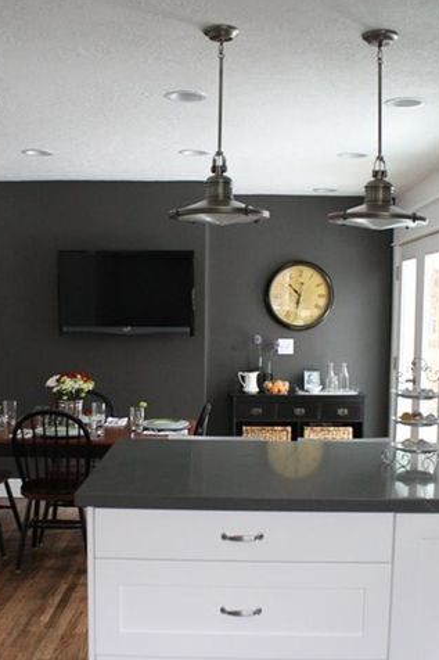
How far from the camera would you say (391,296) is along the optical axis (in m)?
6.46

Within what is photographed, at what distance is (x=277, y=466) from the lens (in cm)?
267

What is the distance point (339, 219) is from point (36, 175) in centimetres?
361

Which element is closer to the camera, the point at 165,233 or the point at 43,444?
the point at 43,444

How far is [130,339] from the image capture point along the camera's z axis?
20.0 ft

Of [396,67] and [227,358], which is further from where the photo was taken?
[227,358]

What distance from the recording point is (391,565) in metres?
2.22

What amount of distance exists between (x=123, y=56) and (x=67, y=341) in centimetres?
341

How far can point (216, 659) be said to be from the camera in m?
2.24

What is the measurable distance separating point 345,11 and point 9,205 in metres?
4.10

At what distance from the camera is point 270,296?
634 centimetres

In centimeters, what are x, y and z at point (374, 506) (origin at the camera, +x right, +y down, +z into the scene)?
(45, 51, 220)

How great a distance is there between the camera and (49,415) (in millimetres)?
4297

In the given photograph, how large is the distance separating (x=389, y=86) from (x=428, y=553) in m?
2.07

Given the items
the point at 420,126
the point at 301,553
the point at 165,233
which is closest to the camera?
the point at 301,553

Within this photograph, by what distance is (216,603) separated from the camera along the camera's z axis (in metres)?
2.23

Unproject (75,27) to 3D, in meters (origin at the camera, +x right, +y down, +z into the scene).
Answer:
(-0.51, -1.06, 2.72)

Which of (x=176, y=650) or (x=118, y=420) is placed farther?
(x=118, y=420)

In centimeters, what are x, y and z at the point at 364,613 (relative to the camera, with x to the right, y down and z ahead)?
(43, 84, 224)

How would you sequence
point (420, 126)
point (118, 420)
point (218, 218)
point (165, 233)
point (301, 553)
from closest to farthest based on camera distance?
point (301, 553)
point (218, 218)
point (420, 126)
point (118, 420)
point (165, 233)

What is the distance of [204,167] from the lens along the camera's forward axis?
5.41m

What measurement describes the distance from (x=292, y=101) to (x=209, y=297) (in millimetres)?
2848

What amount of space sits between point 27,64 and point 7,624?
2474 mm
